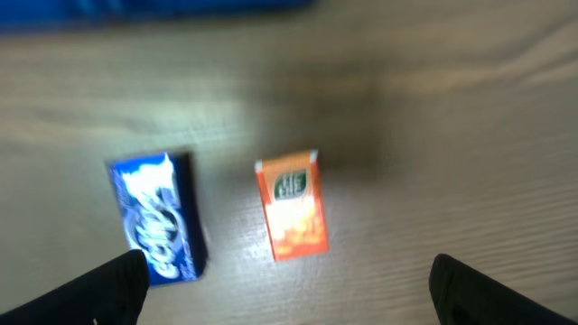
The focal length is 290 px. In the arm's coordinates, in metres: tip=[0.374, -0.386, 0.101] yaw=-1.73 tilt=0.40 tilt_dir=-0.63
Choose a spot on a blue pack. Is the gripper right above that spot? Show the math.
Blue pack: pixel (151, 179)
Spot straight below the gripper: (265, 205)
Error right in the picture ~ -0.069 m
Error up in the picture ~ 0.017 m
Picture right, in the arm's axes = (cos(yaw), sin(yaw)) = (cos(-1.73), sin(-1.73)) = (-0.159, -0.987)
Picture up, in the arm's axes = (-sin(yaw), cos(yaw)) = (0.987, -0.159)
Move = error right * picture right + error up * picture up = -0.069 * (-0.159, -0.987) + 0.017 * (0.987, -0.159) = (0.028, 0.065) m
New position = tip + move = (0.374, -0.386) + (0.028, 0.065) = (0.402, -0.321) m
Length of the move = sqrt(0.028**2 + 0.065**2) = 0.071 m
Lined up (within 0.02 m)? 0.071 >= 0.02, so no
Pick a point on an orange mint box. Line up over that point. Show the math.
Orange mint box: pixel (287, 174)
Spot straight below the gripper: (265, 205)
Error right in the picture ~ 0.014 m
Error up in the picture ~ 0.019 m
Picture right, in the arm's axes = (cos(yaw), sin(yaw)) = (cos(-1.73), sin(-1.73)) = (-0.159, -0.987)
Picture up, in the arm's axes = (-sin(yaw), cos(yaw)) = (0.987, -0.159)
Move = error right * picture right + error up * picture up = 0.014 * (-0.159, -0.987) + 0.019 * (0.987, -0.159) = (0.017, -0.017) m
New position = tip + move = (0.374, -0.386) + (0.017, -0.017) = (0.391, -0.403) m
Length of the move = sqrt(0.017**2 + (-0.017)**2) = 0.024 m
Lined up already (within 0.02 m)? 0.024 >= 0.02, so no
